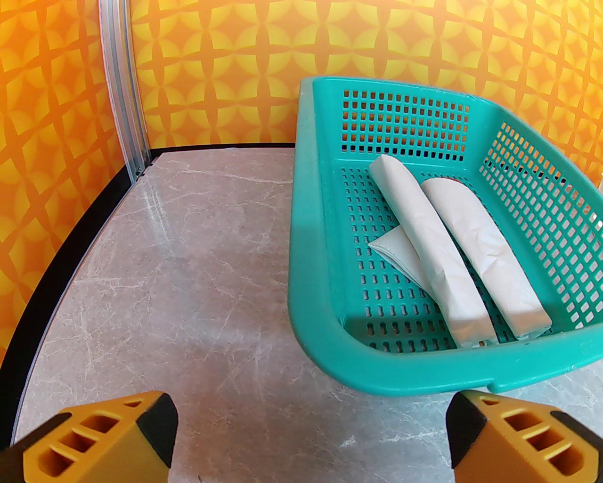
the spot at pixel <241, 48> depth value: 34.1cm
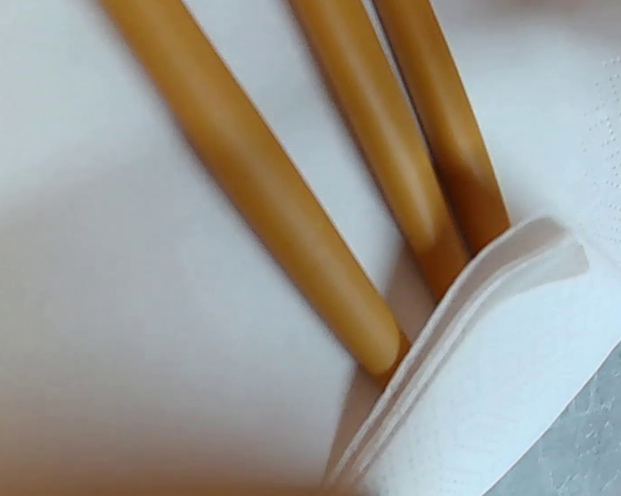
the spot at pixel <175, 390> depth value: 7.4cm
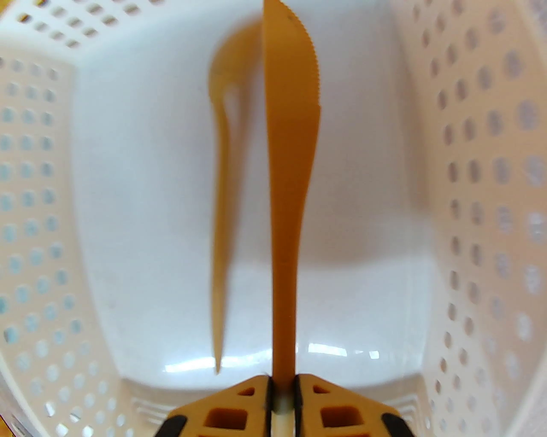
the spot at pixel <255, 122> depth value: 11.9cm
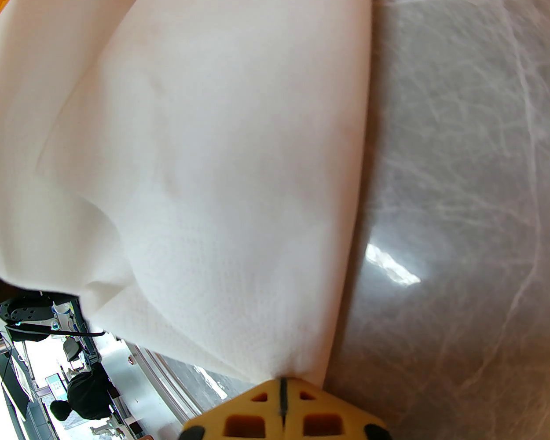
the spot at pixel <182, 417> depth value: 19.8cm
